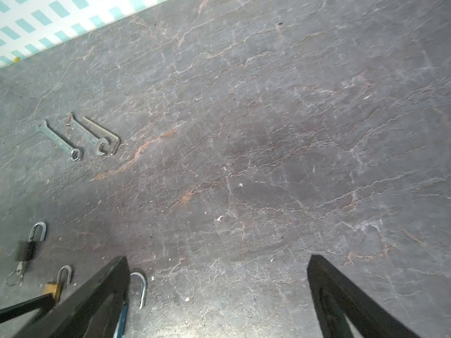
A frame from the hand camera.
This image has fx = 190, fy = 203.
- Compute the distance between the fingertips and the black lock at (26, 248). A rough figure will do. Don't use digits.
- Thirty-nine centimetres
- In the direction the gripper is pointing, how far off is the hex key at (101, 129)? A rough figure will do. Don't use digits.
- Twenty-seven centimetres
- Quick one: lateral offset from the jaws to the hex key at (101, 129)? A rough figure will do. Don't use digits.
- Twenty-one centimetres left
